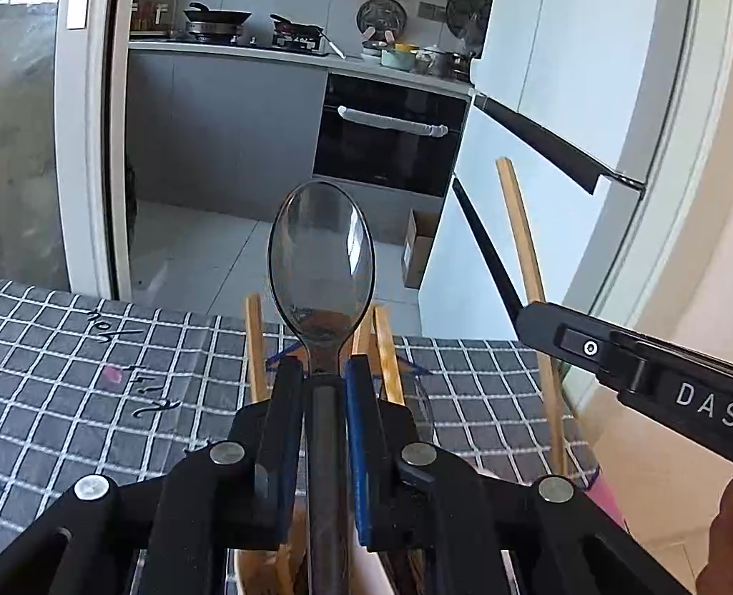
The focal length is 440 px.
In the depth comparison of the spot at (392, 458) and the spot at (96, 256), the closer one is the spot at (392, 458).
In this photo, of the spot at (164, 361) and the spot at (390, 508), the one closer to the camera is the spot at (390, 508).
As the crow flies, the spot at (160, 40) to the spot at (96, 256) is 167.0 cm.
